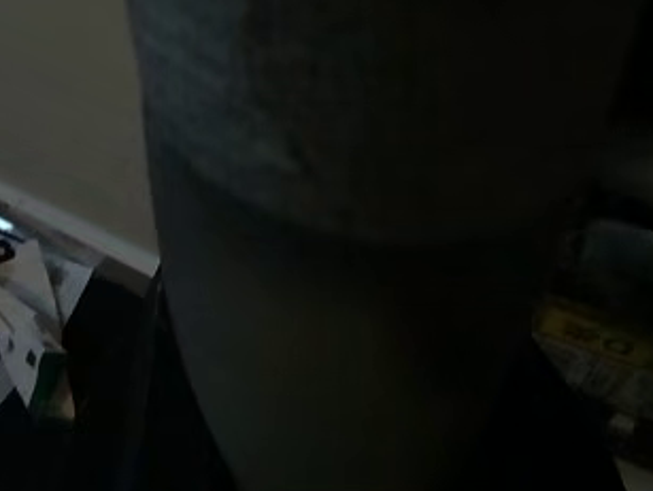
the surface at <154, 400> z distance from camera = 7 cm
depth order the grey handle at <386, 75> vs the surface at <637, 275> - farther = The surface at <637, 275>
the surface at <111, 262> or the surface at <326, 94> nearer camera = The surface at <326, 94>
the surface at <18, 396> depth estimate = 81 cm
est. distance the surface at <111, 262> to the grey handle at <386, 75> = 77 cm
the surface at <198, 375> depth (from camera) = 7 cm
